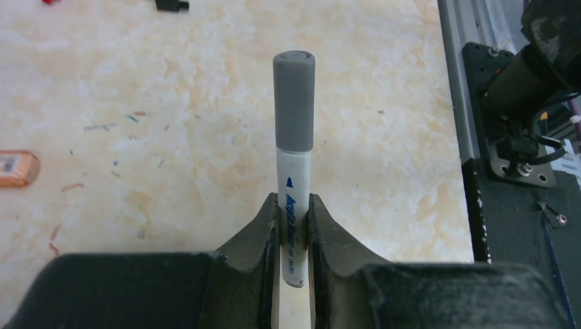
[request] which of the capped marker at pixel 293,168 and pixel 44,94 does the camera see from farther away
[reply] pixel 44,94
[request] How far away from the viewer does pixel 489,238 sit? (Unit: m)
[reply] 0.258 metres
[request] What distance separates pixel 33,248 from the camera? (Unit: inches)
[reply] 7.7 inches
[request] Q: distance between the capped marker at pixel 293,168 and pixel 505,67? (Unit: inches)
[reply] 12.2 inches
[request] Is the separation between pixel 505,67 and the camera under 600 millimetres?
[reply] yes
